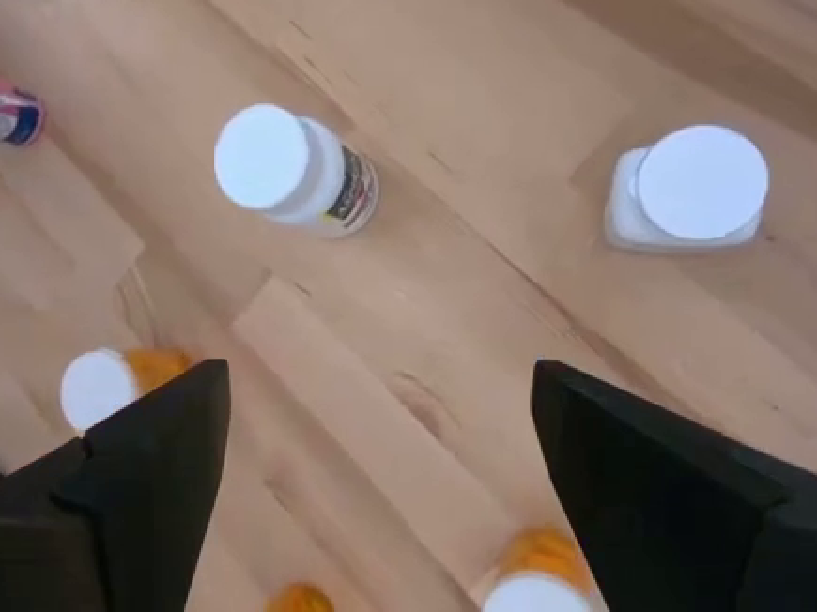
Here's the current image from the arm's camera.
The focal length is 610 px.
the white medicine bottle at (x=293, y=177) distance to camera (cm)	24
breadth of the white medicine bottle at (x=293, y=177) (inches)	2
